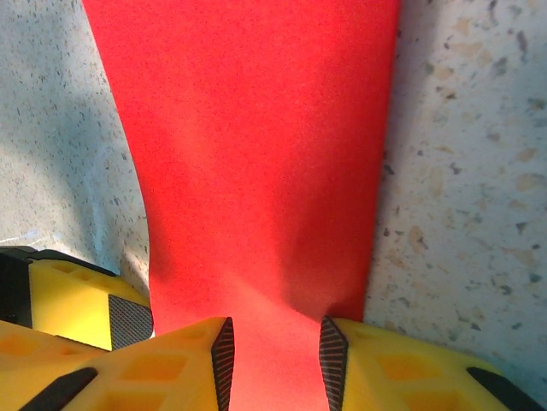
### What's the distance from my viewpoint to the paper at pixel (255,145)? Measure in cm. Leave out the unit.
9.1

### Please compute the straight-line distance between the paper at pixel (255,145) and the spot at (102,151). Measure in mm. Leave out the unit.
104

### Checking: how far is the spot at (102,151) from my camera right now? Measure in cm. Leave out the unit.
15.9

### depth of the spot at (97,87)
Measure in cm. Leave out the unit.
14.7

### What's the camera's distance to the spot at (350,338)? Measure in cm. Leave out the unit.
7.4

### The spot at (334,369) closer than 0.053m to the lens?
no

